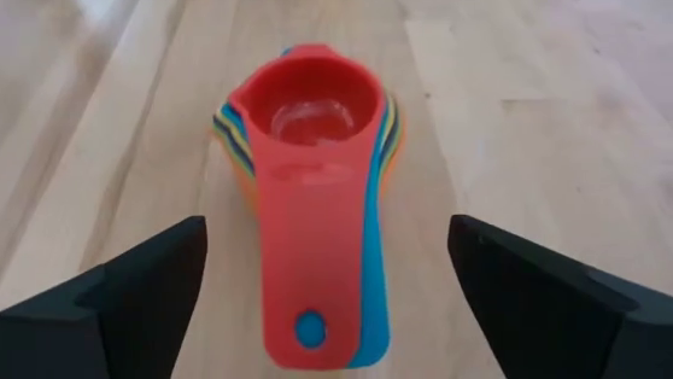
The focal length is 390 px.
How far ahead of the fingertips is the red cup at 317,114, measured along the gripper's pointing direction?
About 8.7 cm.
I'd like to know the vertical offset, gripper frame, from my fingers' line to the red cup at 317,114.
1.2 cm up.
